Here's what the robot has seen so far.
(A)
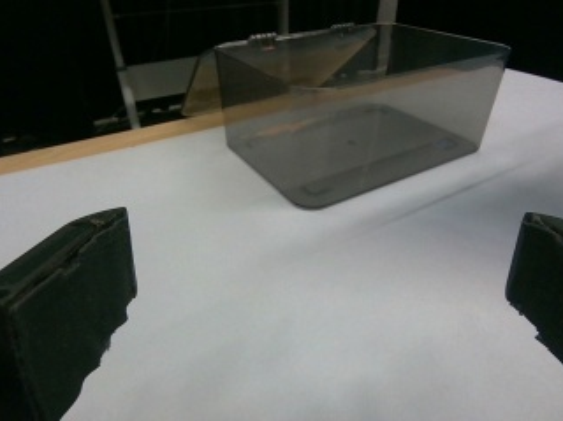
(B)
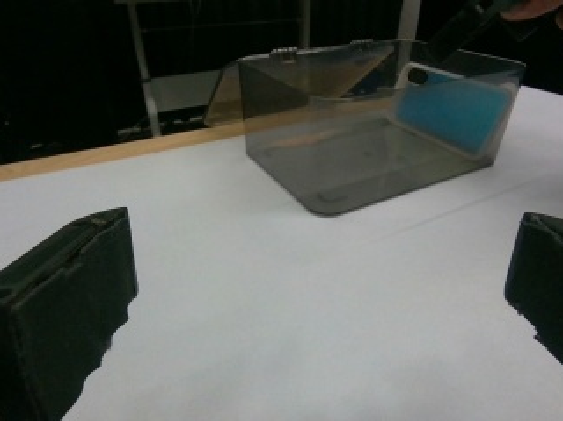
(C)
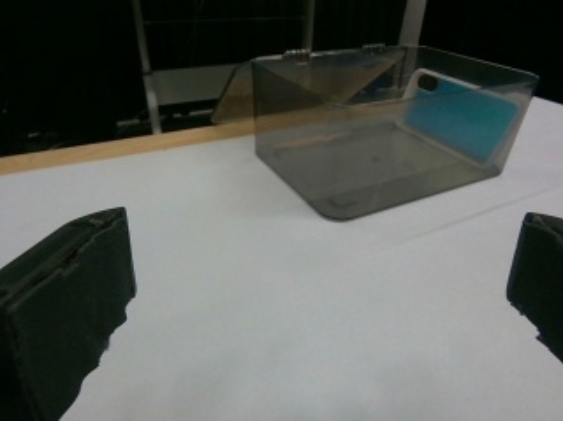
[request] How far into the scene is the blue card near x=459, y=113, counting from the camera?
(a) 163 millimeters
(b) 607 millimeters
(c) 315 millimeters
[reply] (c)
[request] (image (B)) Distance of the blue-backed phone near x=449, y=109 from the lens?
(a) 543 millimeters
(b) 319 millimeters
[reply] (b)
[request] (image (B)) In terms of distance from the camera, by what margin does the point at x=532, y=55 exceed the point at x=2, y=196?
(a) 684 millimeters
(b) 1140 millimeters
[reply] (a)
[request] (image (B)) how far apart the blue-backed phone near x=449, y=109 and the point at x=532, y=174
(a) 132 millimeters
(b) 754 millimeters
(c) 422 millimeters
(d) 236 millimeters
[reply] (a)
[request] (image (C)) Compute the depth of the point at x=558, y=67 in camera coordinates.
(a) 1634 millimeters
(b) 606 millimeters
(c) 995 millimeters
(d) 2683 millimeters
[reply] (c)
